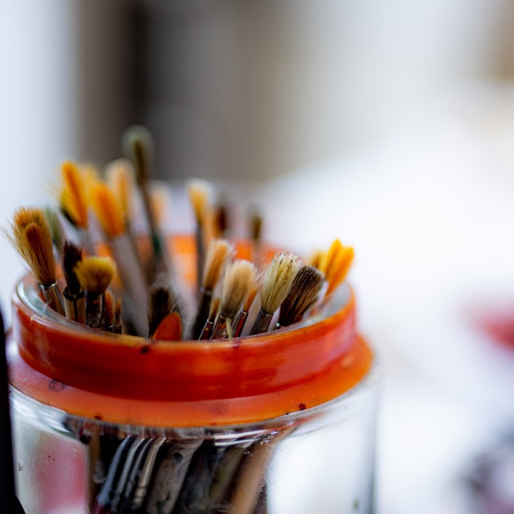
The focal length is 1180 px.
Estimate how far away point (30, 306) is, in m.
0.280
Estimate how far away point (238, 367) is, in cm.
27.1
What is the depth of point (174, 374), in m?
0.268
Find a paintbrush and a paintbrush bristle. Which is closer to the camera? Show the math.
Paintbrush: pixel (142, 175), depth: about 33.1 cm
Paintbrush bristle: pixel (34, 243), depth: about 27.6 cm
Depths: 27.6 < 33.1
Answer: paintbrush bristle
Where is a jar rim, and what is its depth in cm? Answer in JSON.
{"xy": [184, 367], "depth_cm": 26.7}
